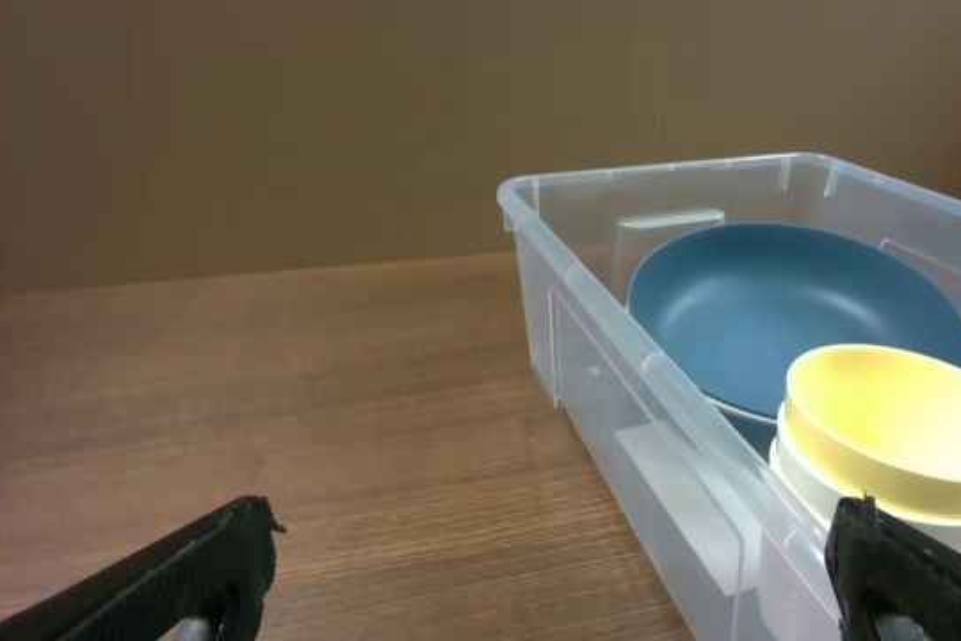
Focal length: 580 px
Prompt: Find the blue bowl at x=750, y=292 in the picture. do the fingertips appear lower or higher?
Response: lower

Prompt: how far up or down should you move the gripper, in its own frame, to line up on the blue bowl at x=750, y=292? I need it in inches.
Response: 3.7 in down

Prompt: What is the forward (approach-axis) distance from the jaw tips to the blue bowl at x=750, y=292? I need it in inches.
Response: 12.5 in

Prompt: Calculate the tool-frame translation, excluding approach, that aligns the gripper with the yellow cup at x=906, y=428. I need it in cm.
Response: 13.4 cm to the right, 5.9 cm down

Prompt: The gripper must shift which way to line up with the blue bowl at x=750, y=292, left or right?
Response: right

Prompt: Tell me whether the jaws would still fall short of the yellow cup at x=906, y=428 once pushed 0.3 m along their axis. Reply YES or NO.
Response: NO

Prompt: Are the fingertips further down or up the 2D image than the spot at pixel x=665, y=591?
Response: up

